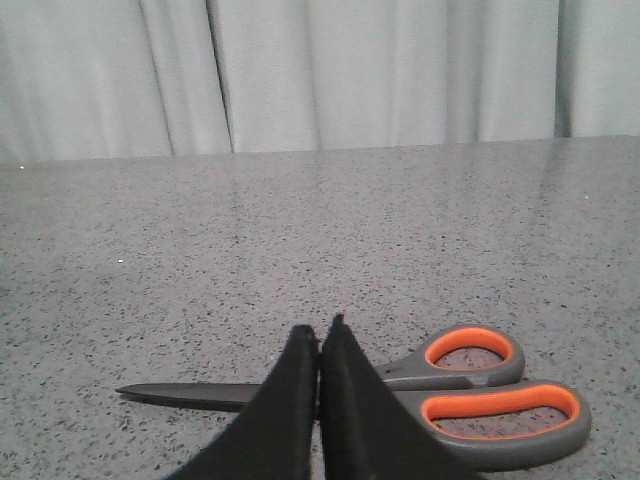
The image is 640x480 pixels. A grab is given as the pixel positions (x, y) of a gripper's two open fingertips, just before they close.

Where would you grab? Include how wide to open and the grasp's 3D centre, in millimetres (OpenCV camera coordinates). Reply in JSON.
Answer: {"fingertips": [[164, 425], [197, 371]], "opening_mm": 33, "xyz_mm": [-62, 79, 222]}

